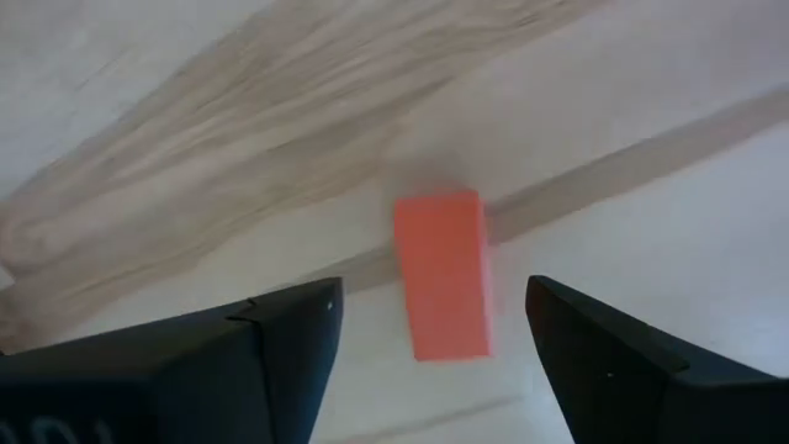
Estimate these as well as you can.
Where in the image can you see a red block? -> (443, 274)
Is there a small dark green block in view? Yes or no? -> no
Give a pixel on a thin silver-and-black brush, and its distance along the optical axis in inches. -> I don't see any thin silver-and-black brush in this image.
